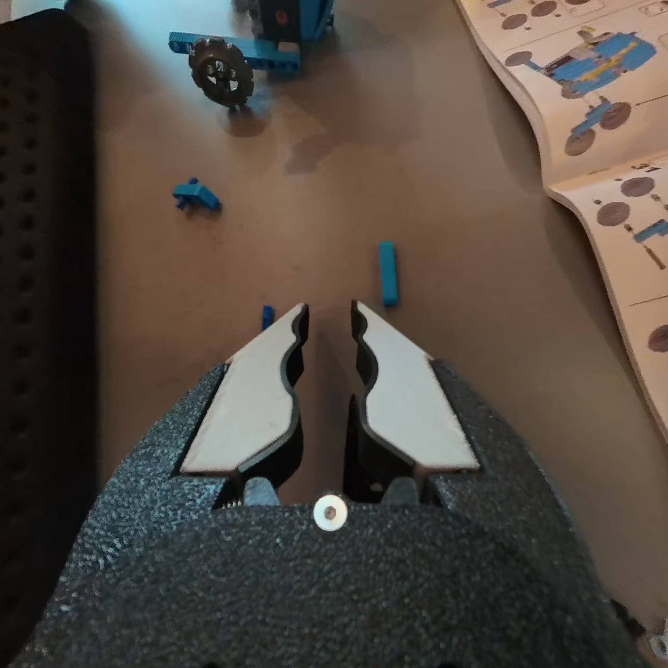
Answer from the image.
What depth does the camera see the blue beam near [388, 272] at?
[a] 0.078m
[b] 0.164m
b

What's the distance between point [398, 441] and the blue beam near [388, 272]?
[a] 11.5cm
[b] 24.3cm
a

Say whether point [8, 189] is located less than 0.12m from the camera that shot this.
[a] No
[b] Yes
a

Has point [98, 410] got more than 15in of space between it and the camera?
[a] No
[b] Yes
a

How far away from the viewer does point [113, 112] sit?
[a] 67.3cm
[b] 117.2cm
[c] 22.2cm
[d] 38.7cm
c

